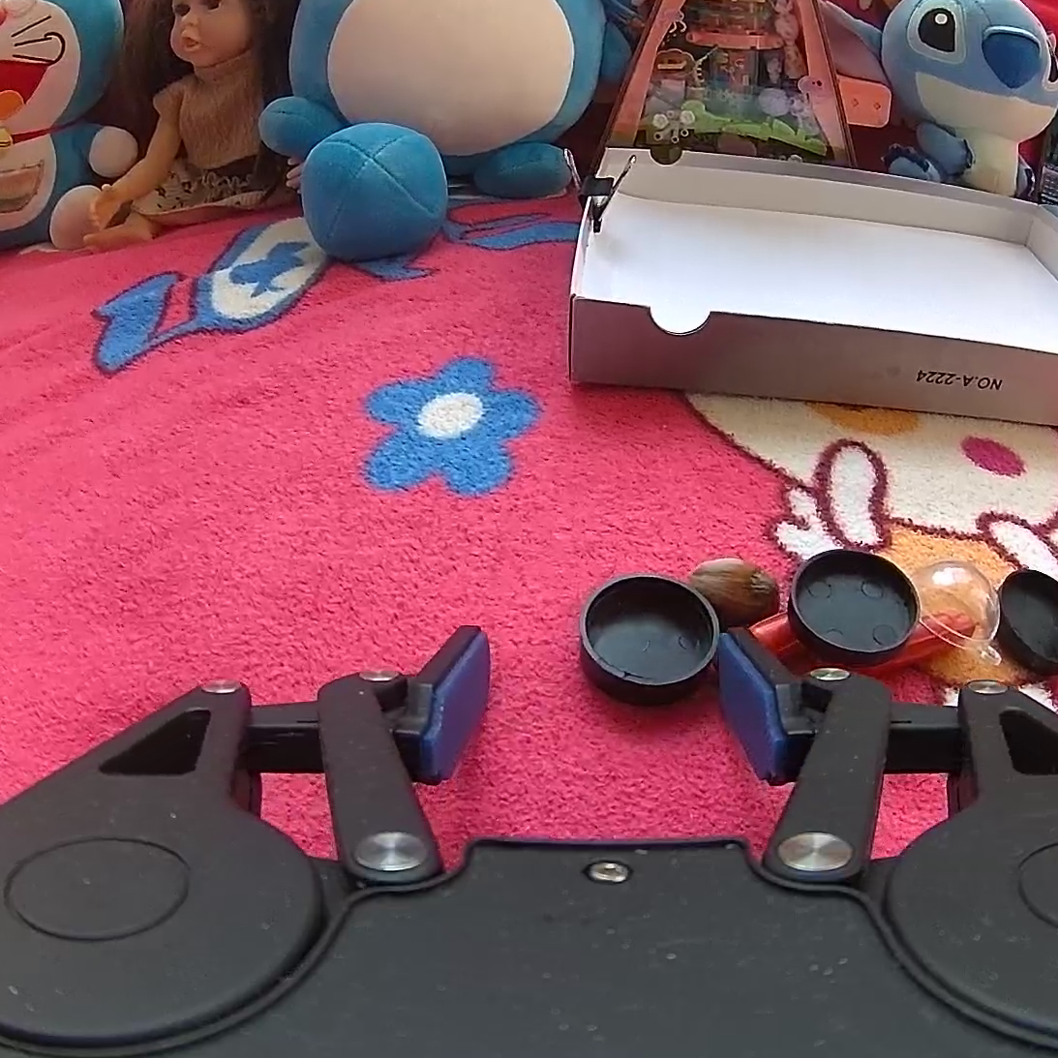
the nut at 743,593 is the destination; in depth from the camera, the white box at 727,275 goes closer
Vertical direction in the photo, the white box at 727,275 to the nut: down.
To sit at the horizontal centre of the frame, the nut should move left.
